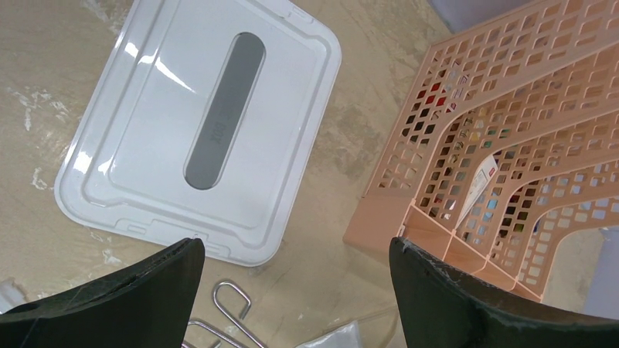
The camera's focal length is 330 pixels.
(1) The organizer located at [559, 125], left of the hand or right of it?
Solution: right
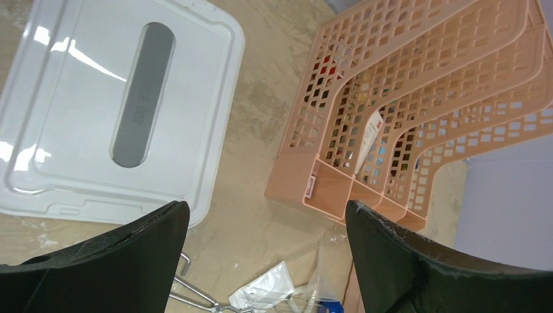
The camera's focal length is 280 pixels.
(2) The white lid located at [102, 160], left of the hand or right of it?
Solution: left
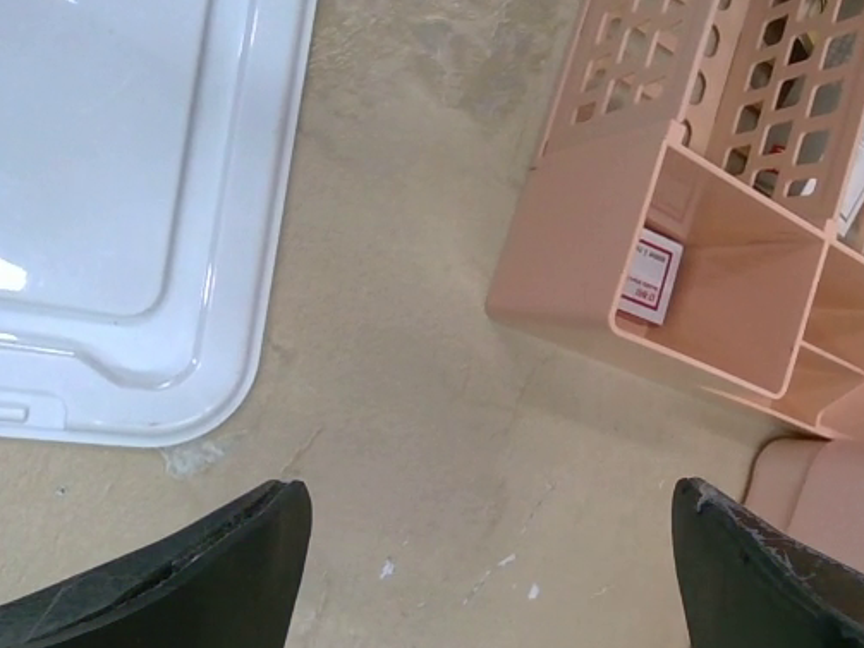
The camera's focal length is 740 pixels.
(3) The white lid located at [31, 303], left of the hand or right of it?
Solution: left
